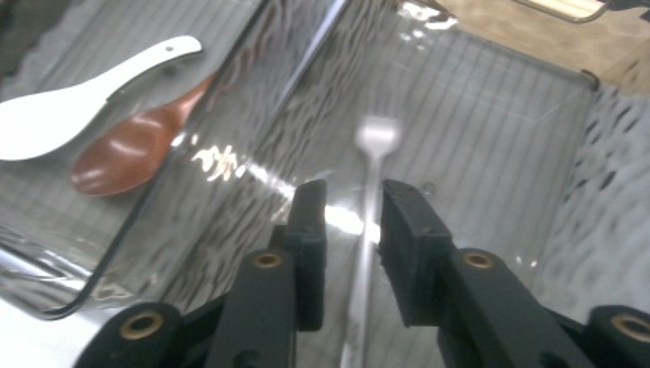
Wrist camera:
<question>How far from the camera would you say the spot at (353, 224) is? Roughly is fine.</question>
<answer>19cm</answer>
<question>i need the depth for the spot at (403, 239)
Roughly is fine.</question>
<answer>8cm</answer>
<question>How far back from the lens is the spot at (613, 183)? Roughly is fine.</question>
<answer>16cm</answer>
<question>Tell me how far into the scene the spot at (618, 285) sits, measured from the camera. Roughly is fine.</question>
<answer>13cm</answer>
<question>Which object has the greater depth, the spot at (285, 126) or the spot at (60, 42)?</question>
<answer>the spot at (60, 42)</answer>
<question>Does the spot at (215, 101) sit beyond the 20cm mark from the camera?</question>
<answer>nope</answer>
